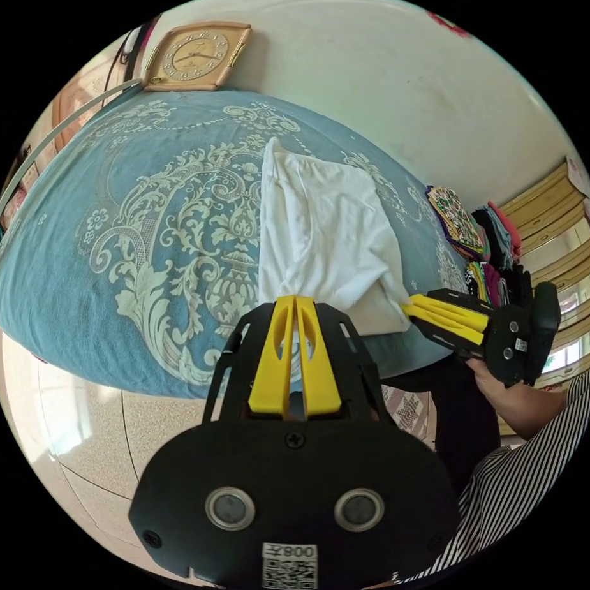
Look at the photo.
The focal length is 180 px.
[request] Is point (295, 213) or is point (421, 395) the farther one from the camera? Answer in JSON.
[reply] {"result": "point (421, 395)"}
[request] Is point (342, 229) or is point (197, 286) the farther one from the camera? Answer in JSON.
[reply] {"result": "point (342, 229)"}
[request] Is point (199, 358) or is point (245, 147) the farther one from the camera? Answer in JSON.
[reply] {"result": "point (245, 147)"}
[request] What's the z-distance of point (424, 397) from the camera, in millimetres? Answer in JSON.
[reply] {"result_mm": 1262}
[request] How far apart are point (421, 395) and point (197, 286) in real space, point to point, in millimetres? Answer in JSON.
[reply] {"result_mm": 1891}
